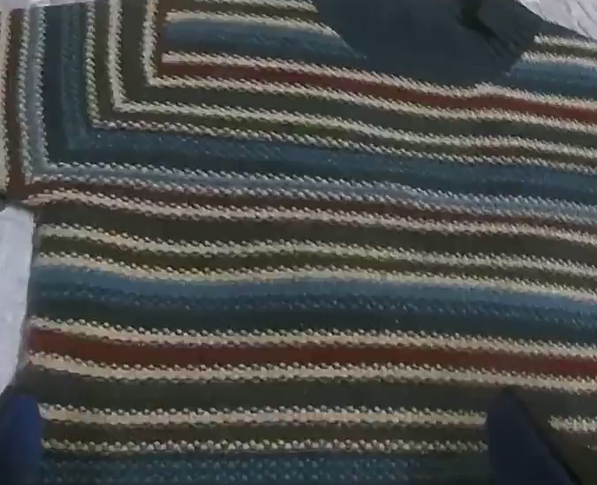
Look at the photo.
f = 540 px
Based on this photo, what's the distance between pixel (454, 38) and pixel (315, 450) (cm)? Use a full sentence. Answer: The 3D distance between pixel (454, 38) and pixel (315, 450) comes to 31.5 centimetres.
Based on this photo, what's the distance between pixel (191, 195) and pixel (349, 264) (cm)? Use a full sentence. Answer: The 3D distance between pixel (191, 195) and pixel (349, 264) comes to 10.3 centimetres.
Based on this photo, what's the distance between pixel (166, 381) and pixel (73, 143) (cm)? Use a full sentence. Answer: The 3D distance between pixel (166, 381) and pixel (73, 143) comes to 15.8 centimetres.
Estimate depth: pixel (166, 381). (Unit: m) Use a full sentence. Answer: Pixel (166, 381) is at a depth of 0.277 metres.
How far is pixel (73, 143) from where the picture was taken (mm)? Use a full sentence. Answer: From the viewpoint of this photo, pixel (73, 143) is 316 millimetres away.
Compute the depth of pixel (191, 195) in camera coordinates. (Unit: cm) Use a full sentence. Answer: In camera coordinates, pixel (191, 195) has a depth of 32.2 centimetres.
